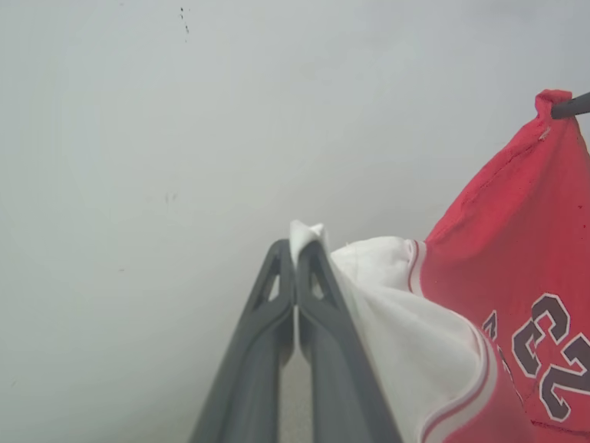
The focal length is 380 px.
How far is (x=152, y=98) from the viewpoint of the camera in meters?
0.577

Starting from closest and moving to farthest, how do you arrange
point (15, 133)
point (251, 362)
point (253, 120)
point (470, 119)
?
point (251, 362) < point (15, 133) < point (253, 120) < point (470, 119)

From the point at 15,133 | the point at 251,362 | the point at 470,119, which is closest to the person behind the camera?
the point at 251,362

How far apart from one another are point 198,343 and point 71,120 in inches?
16.08

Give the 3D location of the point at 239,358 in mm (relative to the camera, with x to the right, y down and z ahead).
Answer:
(-10, 24, 67)

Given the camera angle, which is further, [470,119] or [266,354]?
[470,119]

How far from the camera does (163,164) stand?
598 millimetres

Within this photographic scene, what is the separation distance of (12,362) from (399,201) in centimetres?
71.9

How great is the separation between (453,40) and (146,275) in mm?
742

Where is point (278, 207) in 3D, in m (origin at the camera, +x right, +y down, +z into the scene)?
(-0.030, -0.025, 0.677)

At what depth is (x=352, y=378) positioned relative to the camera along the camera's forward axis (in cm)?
6.4

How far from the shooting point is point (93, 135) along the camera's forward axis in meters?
0.558

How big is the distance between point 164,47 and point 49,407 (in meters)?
0.590

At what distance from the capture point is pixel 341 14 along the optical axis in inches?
25.86

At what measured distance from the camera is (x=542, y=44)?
844 mm

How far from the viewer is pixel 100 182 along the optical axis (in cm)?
57.2

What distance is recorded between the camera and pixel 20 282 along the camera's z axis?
0.557 metres

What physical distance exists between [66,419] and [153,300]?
9.33 inches

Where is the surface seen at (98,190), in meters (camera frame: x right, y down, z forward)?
(-0.294, -0.048, 0.573)

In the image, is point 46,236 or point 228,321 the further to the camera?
point 228,321

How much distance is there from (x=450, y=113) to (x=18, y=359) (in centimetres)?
89.2

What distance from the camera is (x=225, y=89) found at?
0.611 meters
